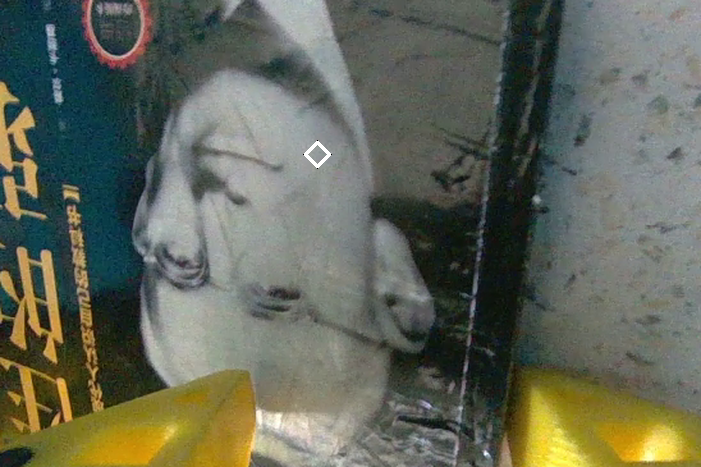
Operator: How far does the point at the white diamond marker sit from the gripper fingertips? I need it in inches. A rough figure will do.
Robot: 2 inches
